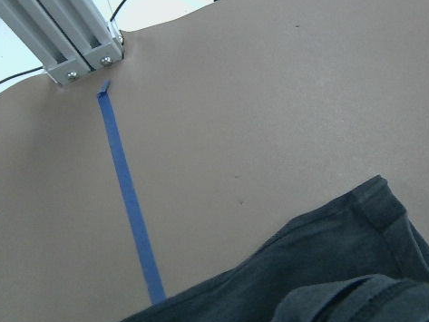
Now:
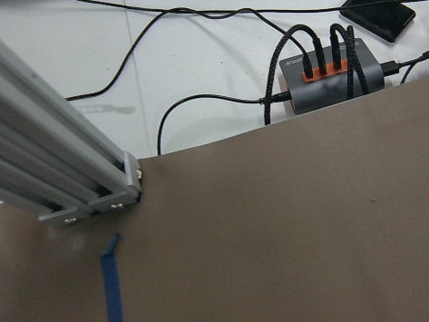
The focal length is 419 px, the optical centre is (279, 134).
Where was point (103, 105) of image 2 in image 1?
hidden
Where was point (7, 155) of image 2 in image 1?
out of view
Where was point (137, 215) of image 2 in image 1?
[122, 68]
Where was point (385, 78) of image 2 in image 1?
out of view
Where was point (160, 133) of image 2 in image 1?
hidden
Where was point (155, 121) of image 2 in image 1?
hidden
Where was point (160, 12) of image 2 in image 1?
out of view
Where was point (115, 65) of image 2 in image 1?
hidden
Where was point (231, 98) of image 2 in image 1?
hidden
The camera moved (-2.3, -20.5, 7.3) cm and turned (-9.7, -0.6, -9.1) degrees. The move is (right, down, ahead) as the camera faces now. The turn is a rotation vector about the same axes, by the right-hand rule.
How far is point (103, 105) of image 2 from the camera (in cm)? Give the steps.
Match in image 1: hidden, so can't triangulate
Depth by eye ~ 46.7 cm
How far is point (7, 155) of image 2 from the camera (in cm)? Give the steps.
Match in image 1: out of view, so can't triangulate
Depth by eye ~ 20.3 cm
